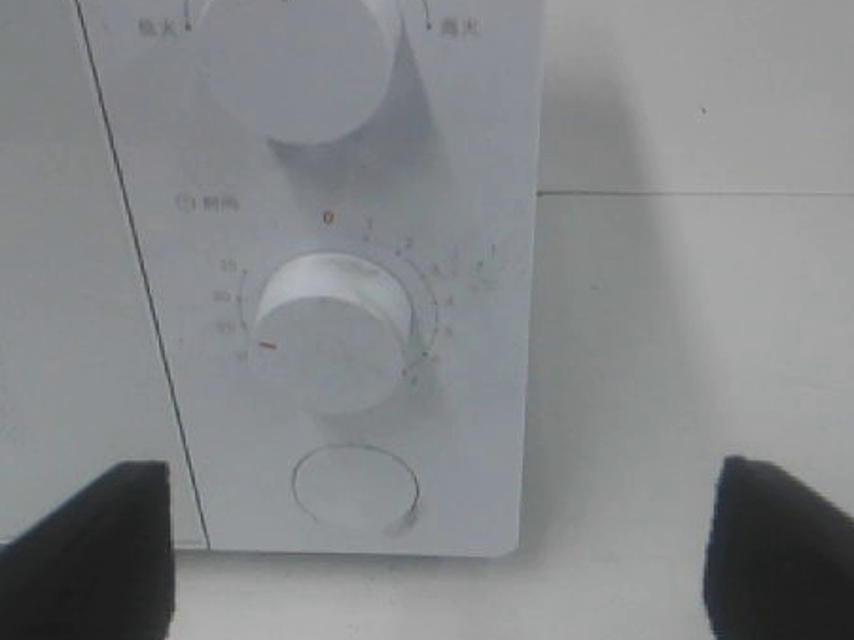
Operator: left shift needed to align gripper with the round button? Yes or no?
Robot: Yes.
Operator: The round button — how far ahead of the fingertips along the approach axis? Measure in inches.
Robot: 5.0
